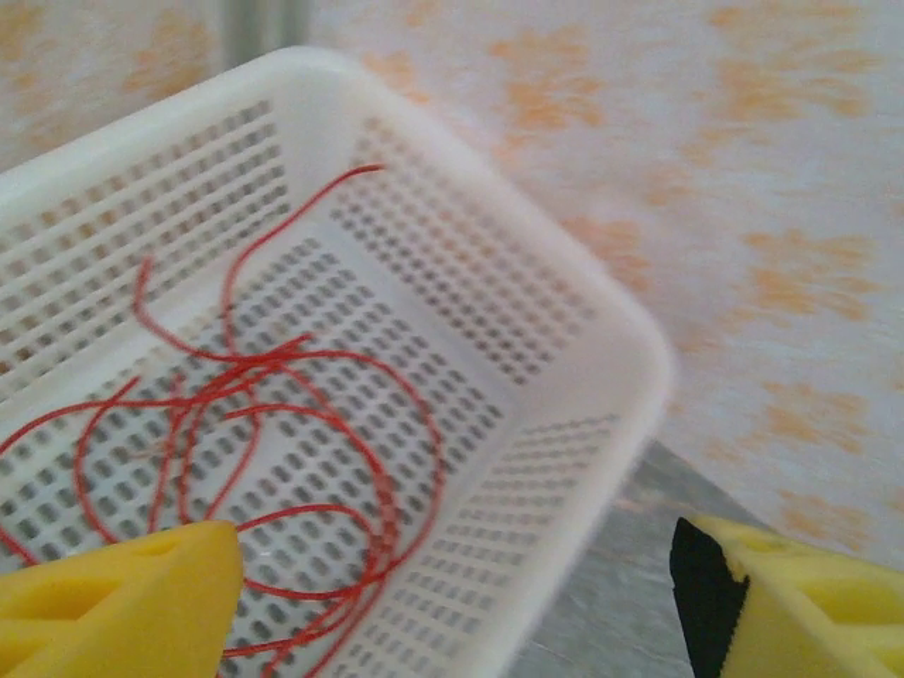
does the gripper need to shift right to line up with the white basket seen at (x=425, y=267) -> No
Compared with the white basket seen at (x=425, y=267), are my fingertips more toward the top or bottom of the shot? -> Bottom
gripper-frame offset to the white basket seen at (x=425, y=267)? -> Left by 1.7 cm, down by 3.6 cm, forward by 25.4 cm
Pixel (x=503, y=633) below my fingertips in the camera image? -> Yes
